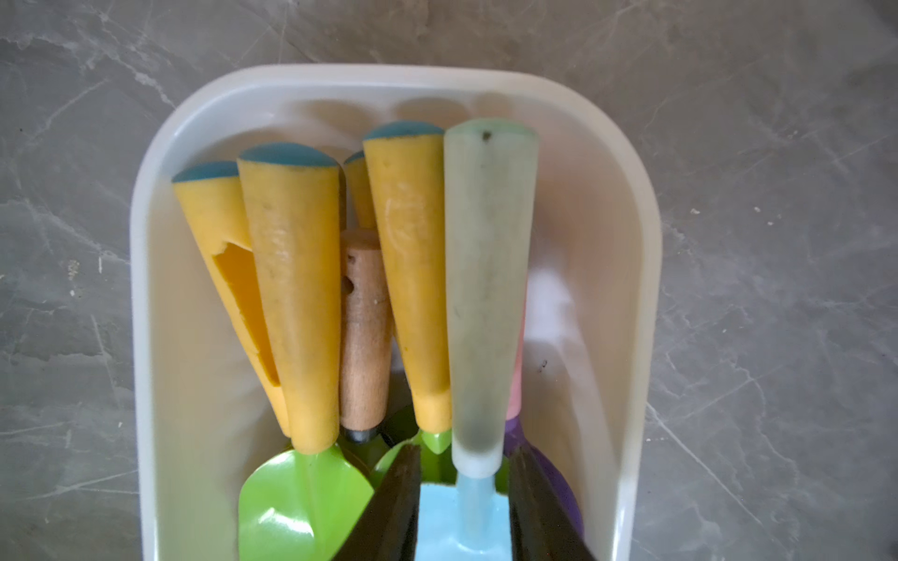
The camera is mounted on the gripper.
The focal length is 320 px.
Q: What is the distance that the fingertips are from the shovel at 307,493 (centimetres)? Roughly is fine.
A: 8 centimetres.
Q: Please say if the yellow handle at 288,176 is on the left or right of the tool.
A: Left.
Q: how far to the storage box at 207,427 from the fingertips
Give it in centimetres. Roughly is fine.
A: 11 centimetres.
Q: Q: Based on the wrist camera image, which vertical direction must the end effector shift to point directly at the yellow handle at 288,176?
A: Up.
